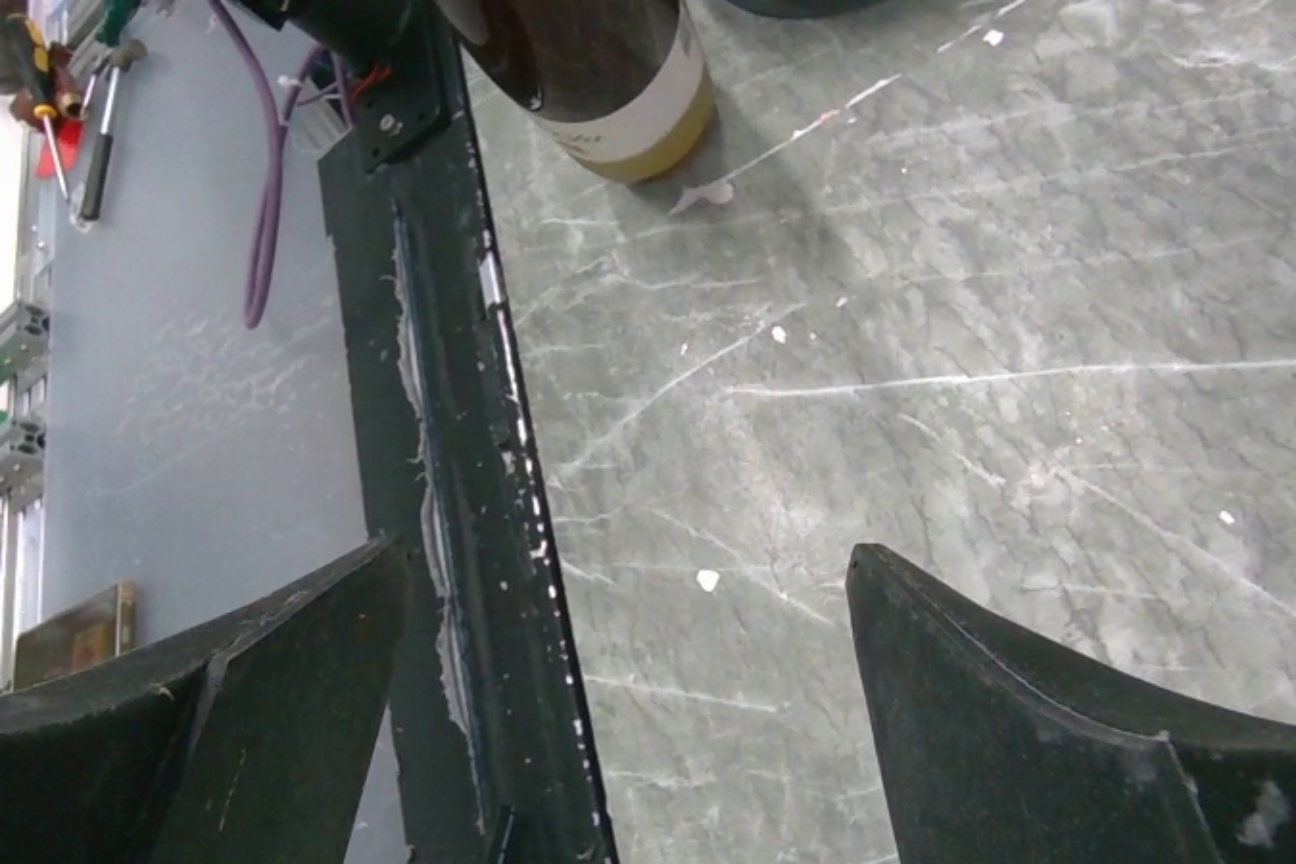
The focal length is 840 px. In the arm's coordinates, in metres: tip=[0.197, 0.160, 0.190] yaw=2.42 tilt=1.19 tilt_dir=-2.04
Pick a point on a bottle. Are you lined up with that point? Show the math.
Bottle: at (598, 66)
Where the gripper would land if lowered vertically: (910, 616)
Error right in the picture ≈ -0.076 m
Error up in the picture ≈ 0.200 m
Picture right, in the arm's axes = (cos(yaw), sin(yaw)) = (cos(2.42), sin(2.42)) = (-0.751, 0.661)
Picture up, in the arm's axes = (-sin(yaw), cos(yaw)) = (-0.661, -0.751)
Move = error right × picture right + error up × picture up = -0.076 × (-0.751, 0.661) + 0.200 × (-0.661, -0.751) = (-0.075, -0.200) m
Target = tip + move = (0.197, 0.160) + (-0.075, -0.200) = (0.122, -0.040) m
Distance to move = √((-0.075)² + (-0.200)²) = 0.214 m
Lined up (within 0.02 m)? 0.214 ≥ 0.02, so no
